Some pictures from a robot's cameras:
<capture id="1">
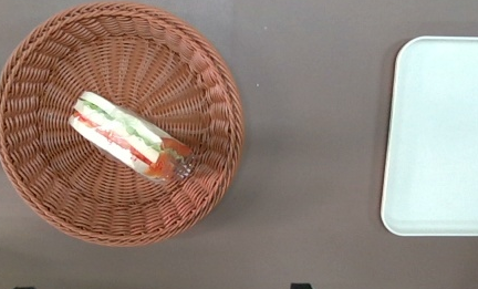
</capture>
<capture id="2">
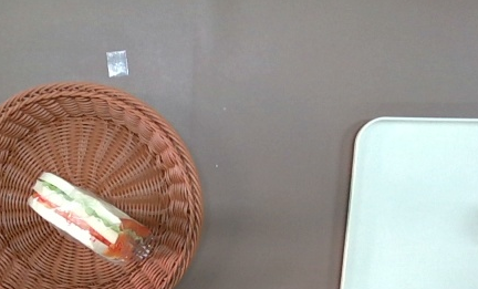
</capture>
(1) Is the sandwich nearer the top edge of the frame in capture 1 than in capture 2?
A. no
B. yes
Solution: B.
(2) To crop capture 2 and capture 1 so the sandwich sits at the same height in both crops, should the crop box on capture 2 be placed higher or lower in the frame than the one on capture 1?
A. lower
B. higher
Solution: A.
